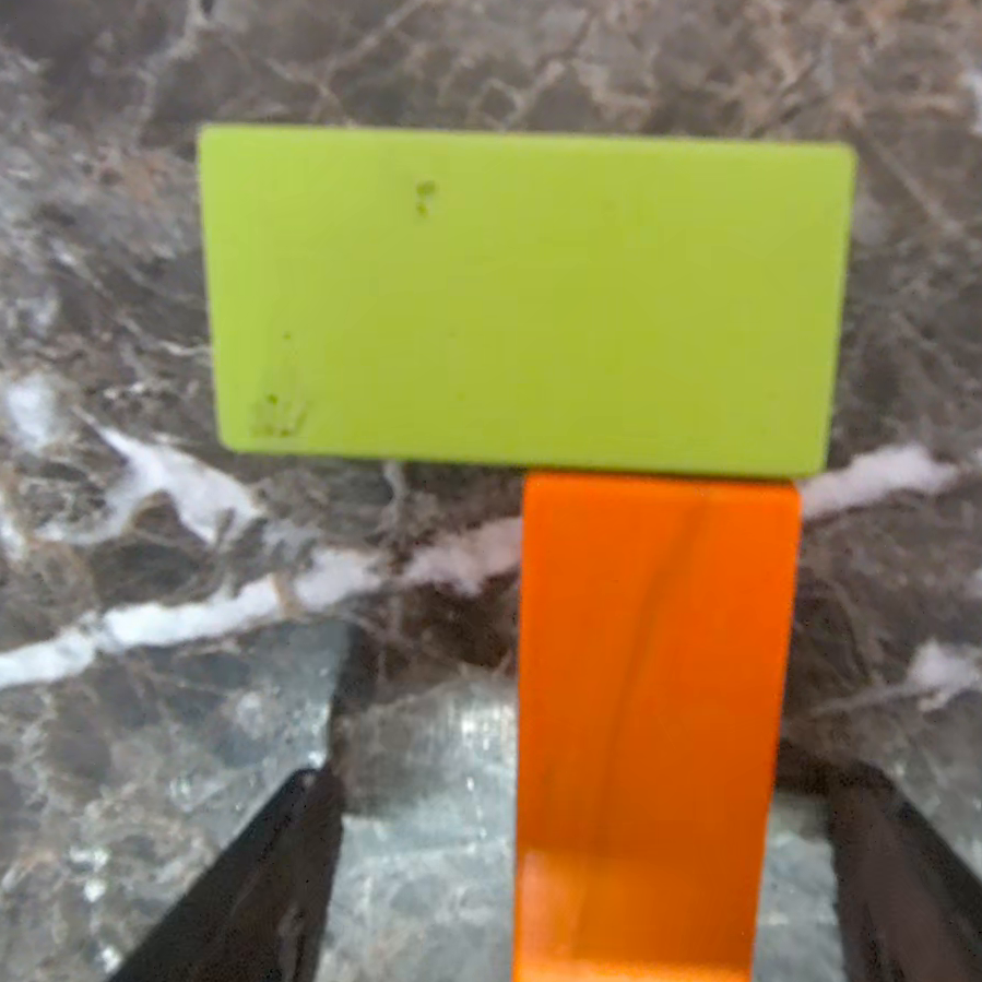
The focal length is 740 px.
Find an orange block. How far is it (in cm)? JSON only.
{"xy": [657, 563], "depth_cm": 7.3}
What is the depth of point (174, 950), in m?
0.065
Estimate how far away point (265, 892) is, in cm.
7.5
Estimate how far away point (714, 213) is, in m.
0.067
